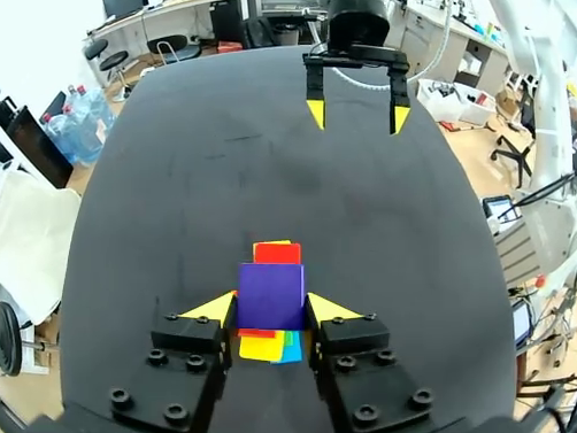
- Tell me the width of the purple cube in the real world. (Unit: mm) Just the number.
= 30
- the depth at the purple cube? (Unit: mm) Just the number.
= 105
